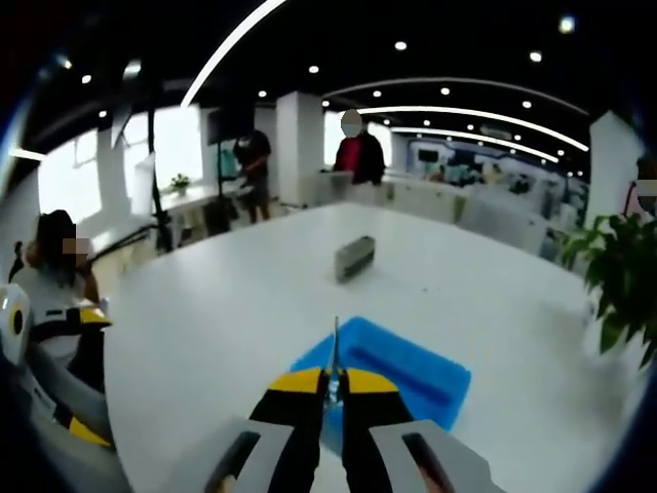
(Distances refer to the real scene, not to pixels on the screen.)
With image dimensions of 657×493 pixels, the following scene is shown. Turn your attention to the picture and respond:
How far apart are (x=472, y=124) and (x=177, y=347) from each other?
232.28 inches

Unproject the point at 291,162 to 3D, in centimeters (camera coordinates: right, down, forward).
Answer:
(-77.8, -189.0, 383.0)

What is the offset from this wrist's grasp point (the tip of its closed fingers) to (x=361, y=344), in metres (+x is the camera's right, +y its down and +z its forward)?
(0.037, 0.051, 0.152)

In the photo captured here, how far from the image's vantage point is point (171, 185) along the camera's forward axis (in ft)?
7.55

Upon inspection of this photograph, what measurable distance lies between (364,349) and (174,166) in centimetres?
450.3

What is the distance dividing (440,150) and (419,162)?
0.67 meters

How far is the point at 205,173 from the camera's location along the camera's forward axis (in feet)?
11.70

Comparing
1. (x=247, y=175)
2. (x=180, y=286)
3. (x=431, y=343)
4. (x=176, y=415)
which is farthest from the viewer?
(x=247, y=175)

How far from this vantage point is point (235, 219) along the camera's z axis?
7.223 ft

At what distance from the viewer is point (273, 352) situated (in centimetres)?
28.4

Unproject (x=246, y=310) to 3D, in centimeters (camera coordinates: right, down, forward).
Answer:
(-15.2, 8.9, 36.4)

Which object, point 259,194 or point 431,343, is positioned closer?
point 431,343

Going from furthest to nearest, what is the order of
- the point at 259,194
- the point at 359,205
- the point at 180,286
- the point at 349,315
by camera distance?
the point at 259,194
the point at 359,205
the point at 180,286
the point at 349,315

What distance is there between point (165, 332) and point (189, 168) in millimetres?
4343

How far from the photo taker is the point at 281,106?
3374 millimetres

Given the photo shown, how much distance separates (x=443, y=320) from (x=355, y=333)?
6.93 inches

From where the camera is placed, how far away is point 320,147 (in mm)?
3995

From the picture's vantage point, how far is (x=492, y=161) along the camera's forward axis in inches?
142.54

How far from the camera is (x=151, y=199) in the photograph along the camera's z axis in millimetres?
534

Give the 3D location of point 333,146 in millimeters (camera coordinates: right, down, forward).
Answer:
(37, -2764, 4726)

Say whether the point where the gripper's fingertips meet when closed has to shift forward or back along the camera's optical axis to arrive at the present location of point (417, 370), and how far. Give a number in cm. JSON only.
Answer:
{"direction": "forward", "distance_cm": 10.2}

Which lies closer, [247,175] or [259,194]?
[247,175]

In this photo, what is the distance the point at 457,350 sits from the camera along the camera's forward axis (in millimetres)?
273

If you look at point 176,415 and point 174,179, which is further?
point 174,179

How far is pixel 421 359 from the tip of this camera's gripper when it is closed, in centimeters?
15.1

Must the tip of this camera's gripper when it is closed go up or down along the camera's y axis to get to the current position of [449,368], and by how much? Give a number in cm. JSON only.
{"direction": "down", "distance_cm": 5.9}

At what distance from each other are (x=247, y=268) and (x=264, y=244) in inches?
5.95
